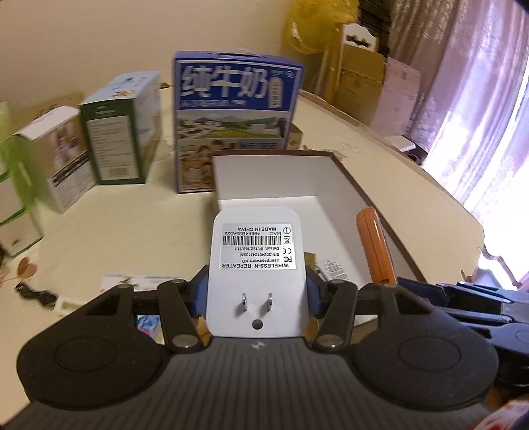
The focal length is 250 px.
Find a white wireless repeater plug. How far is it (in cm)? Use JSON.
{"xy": [256, 284], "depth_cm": 12.9}
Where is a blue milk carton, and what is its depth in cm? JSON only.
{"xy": [232, 100], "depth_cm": 39.9}
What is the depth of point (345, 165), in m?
0.699
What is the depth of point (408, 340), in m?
0.053
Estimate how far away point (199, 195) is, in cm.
50.9
